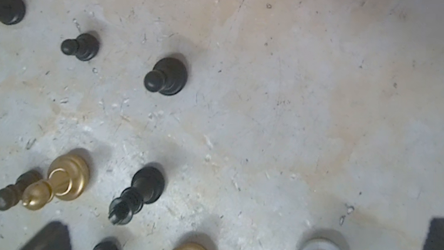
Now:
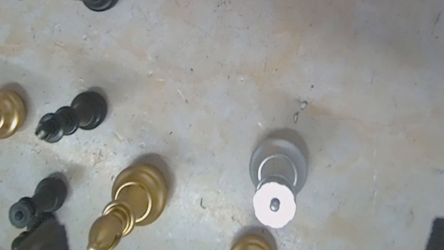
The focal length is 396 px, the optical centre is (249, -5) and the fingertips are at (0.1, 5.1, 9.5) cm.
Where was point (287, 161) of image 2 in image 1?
out of view
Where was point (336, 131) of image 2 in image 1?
[379, 239]
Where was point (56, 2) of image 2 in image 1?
[127, 78]
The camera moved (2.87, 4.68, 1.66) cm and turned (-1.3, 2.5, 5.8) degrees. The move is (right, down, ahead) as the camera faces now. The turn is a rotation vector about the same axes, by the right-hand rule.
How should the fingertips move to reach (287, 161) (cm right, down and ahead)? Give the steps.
Same point in image 1: out of view, so can't triangulate
Depth: about 19.6 cm
Right of the camera: about 1.8 cm
Down from the camera: about 7.6 cm
From the fingertips = (right, down, depth) - fingertips = (1.8, 7.6, 19.6) - (0.1, 5.1, 9.5) = (1.7, 2.5, 10.1) cm
Is that point where the fingertips would close? no
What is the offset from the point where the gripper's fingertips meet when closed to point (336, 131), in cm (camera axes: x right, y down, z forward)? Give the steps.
Same point in image 1: (379, 239)
Lens distortion: small, but non-square pixels can throw off triangulation
Depth: about 20.7 cm
Right of the camera: about 4.5 cm
Down from the camera: about 6.6 cm
From the fingertips = (right, down, depth) - fingertips = (4.5, 6.6, 20.7) - (0.1, 5.1, 9.5) = (4.4, 1.5, 11.2) cm
Is that point where the fingertips would close? no
